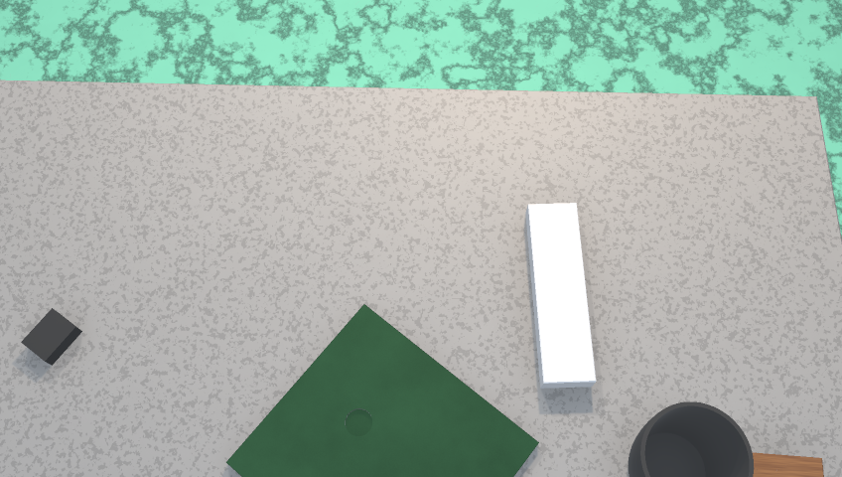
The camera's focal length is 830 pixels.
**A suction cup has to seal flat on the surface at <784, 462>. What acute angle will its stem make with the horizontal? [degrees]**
90°.

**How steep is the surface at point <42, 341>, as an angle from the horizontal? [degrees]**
0°.

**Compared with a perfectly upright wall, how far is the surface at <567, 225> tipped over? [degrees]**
90°.

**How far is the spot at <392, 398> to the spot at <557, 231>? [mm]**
197 millimetres.

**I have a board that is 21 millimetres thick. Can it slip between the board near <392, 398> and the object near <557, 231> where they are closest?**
Yep.

